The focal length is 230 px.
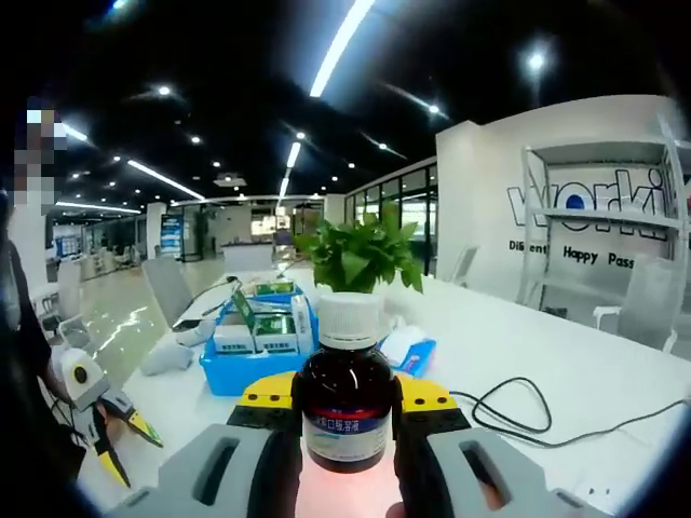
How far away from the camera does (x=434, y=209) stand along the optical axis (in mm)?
3830

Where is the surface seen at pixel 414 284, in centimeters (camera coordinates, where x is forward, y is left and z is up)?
(61.3, -16.3, -5.1)

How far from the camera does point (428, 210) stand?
3.988 m

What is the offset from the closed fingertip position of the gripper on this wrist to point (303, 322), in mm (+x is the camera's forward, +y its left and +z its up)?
(255, 100, -43)

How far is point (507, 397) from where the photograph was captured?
27.0 cm

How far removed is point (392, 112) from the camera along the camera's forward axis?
2.818m

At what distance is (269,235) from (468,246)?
4780 millimetres

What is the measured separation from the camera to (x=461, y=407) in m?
0.277

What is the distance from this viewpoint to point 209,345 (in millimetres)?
316

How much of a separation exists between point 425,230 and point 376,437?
4244 mm

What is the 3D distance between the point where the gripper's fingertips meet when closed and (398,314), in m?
0.597

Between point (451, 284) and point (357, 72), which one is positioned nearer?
point (451, 284)

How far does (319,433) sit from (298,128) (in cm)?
412.7

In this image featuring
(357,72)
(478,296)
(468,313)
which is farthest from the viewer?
(357,72)

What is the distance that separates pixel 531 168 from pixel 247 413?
2.729 metres

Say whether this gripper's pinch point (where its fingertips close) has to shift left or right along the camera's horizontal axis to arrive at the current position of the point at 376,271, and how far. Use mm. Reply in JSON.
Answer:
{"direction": "right", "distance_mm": 43}

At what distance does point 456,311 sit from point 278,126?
3854mm

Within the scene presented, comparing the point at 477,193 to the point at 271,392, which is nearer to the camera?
the point at 271,392

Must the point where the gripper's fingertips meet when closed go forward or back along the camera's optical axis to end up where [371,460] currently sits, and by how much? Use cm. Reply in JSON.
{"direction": "back", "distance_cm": 4.0}

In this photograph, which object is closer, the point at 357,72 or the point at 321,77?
the point at 321,77

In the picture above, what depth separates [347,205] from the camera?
5.896m

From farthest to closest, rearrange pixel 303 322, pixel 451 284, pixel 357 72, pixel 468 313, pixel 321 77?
1. pixel 357 72
2. pixel 321 77
3. pixel 451 284
4. pixel 468 313
5. pixel 303 322

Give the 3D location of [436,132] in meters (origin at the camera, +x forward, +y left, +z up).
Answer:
(3.095, -1.335, 2.184)

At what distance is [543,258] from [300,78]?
3399 mm

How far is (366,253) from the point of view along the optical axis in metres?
0.581

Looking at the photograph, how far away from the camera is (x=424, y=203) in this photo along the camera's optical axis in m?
4.045

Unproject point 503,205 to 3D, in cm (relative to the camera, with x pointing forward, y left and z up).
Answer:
(219.5, -173.8, 70.6)
